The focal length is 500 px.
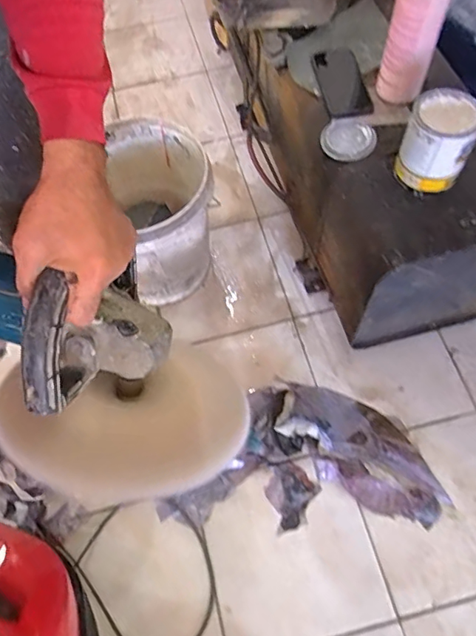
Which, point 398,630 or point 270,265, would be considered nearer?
point 398,630

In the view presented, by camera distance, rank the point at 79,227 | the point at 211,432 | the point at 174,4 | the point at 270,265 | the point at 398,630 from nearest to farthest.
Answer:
the point at 79,227, the point at 211,432, the point at 398,630, the point at 270,265, the point at 174,4

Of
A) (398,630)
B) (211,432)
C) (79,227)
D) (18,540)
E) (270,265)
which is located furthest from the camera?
(270,265)

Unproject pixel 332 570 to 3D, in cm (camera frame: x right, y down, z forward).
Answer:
(16.7, 44.9, 91.3)

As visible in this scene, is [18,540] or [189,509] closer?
[18,540]

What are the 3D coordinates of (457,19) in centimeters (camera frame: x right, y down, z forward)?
(47.0, -64.1, 106.3)

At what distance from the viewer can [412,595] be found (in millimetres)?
900

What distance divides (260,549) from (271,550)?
2.0 centimetres

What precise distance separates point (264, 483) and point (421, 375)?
15.91 inches

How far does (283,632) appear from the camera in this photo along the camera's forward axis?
0.873 metres

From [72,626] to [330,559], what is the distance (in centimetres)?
49.6

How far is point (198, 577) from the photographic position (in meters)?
0.929

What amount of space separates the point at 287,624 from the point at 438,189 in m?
0.770

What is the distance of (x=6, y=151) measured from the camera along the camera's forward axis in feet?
1.758

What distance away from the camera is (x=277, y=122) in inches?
43.42

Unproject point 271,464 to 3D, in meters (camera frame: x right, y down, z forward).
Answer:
(0.065, 0.283, 0.982)

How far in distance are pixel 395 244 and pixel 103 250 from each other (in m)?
0.525

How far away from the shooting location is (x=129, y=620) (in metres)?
0.895

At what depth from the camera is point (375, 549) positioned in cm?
93.2

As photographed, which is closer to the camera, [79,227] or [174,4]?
[79,227]

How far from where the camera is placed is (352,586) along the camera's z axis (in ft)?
2.957

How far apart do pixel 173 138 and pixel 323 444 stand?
69.1 centimetres

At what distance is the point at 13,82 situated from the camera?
0.517m
